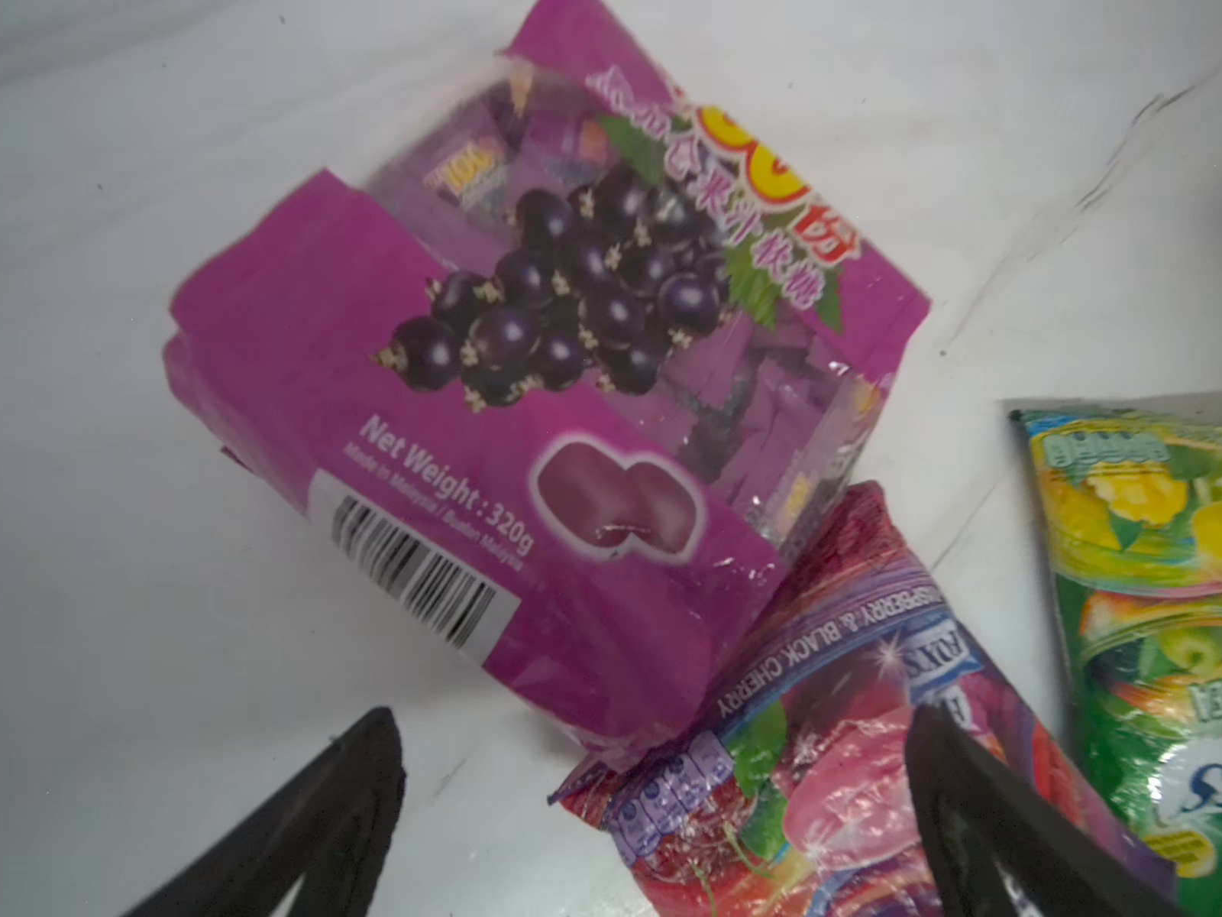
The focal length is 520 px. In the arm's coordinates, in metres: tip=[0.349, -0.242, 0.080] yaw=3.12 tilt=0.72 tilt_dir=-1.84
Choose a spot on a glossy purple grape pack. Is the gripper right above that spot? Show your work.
Glossy purple grape pack: pixel (485, 399)
Where the gripper would land: (643, 718)
Error right in the picture ≈ -0.034 m
Error up in the picture ≈ 0.062 m
Picture right, in the arm's axes = (cos(yaw), sin(yaw)) = (cos(3.12), sin(3.12)) = (-1.000, 0.022)
Picture up, in the arm's axes = (-sin(yaw), cos(yaw)) = (-0.022, -1.000)
Move = error right × picture right + error up × picture up = -0.034 × (-1.000, 0.022) + 0.062 × (-0.022, -1.000) = (0.033, -0.063) m
New position = tip + move = (0.349, -0.242) + (0.033, -0.063) = (0.382, -0.305) m
Distance to move = √(0.033² + (-0.063)²) = 0.071 m
Lined up (within 0.02 m)? 0.071 ≥ 0.02, so no
